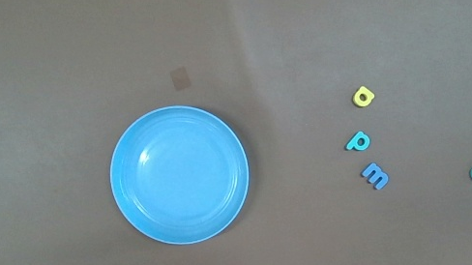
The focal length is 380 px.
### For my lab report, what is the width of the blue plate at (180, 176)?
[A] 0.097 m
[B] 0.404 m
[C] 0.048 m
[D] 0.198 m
[D]

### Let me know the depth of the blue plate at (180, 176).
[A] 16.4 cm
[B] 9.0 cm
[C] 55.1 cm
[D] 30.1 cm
[C]

